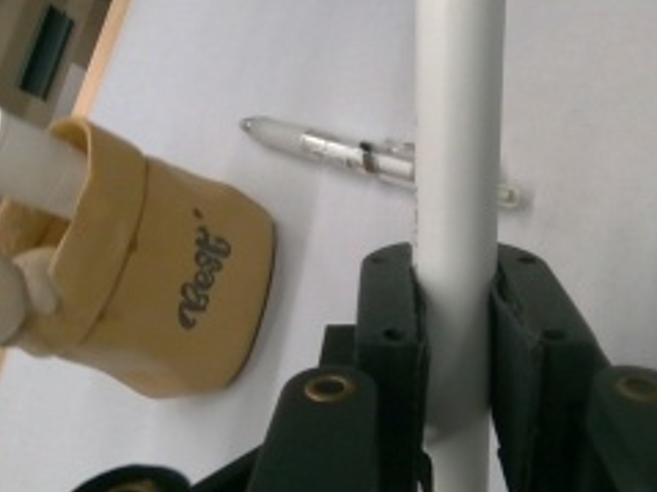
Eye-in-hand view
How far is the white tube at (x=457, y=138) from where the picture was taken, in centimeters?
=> I'd estimate 8.2 centimeters.
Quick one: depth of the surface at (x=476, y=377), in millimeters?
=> 89 millimeters or so.
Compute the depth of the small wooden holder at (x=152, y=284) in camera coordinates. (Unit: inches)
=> 7.6 inches.
